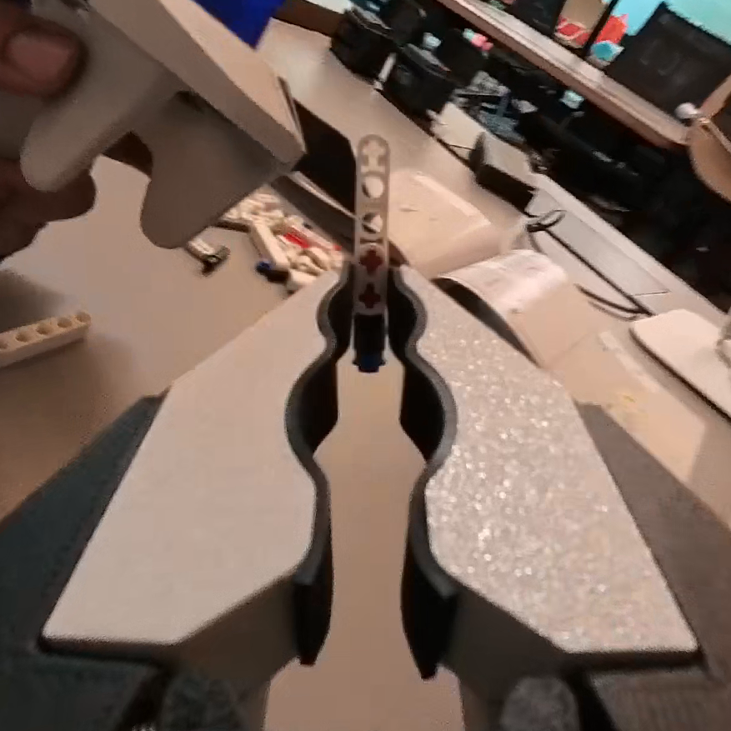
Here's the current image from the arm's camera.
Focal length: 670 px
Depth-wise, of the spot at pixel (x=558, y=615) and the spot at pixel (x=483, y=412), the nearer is the spot at pixel (x=558, y=615).
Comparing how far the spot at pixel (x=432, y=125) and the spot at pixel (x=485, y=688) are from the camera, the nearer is the spot at pixel (x=485, y=688).
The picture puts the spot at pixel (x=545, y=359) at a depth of 366 mm.
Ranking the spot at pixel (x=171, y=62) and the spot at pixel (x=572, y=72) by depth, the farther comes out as the spot at pixel (x=572, y=72).
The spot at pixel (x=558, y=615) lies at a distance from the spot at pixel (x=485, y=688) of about 14 mm.
